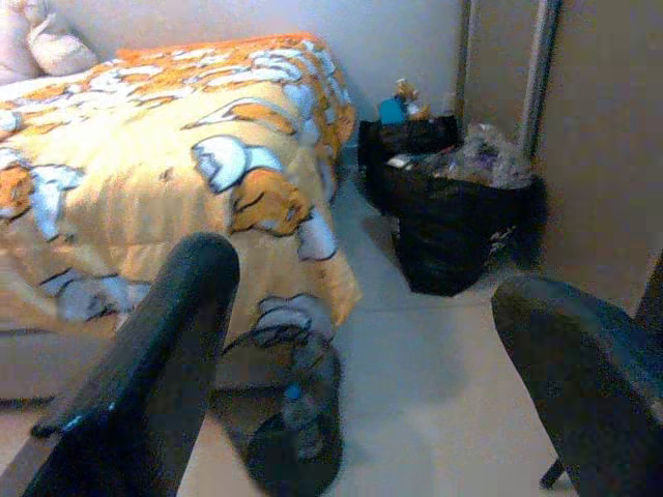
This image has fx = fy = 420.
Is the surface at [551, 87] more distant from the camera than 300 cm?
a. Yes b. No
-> b
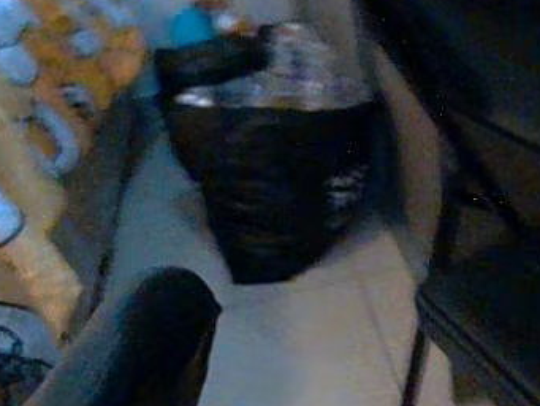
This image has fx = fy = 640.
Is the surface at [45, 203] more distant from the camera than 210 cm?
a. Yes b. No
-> b
